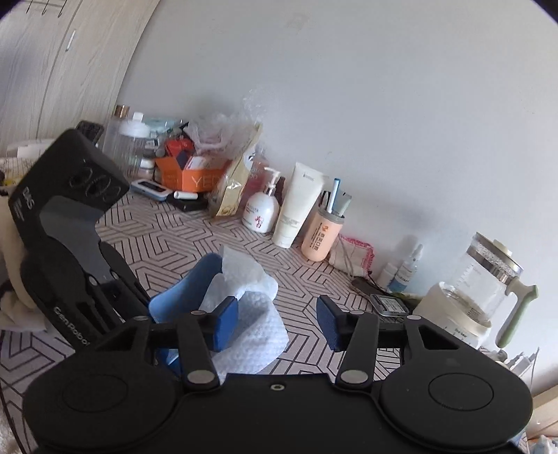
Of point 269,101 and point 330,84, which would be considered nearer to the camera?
point 330,84

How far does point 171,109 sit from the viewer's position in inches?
31.25

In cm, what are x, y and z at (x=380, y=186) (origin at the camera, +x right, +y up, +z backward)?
(24.5, 13.6, -57.1)

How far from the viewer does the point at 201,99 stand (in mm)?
734

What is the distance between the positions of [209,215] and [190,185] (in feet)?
0.289

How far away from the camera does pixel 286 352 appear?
0.304m

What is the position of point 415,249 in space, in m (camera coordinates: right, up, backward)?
(0.325, -0.013, -0.552)

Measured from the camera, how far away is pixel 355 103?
550 millimetres

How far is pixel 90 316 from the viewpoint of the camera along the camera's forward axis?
4.27 inches

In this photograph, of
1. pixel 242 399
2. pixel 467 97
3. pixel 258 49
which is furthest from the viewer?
pixel 258 49

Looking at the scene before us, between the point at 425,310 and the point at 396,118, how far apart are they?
0.433 metres

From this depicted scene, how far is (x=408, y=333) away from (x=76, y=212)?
0.646 feet

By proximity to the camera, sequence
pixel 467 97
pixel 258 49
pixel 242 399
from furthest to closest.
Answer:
pixel 258 49 > pixel 467 97 > pixel 242 399

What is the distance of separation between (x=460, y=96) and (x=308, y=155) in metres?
0.430

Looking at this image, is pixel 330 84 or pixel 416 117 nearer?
pixel 416 117

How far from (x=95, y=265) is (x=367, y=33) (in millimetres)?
753

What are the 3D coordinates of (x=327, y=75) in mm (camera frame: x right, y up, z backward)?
(131, 432, -560)

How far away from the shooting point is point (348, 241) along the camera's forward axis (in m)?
0.609

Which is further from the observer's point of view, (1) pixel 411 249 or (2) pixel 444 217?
(1) pixel 411 249

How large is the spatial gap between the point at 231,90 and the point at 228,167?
355mm

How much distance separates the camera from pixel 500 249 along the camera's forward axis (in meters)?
0.319

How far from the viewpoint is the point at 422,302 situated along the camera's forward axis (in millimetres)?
452

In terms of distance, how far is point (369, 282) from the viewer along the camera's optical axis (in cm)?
57.3
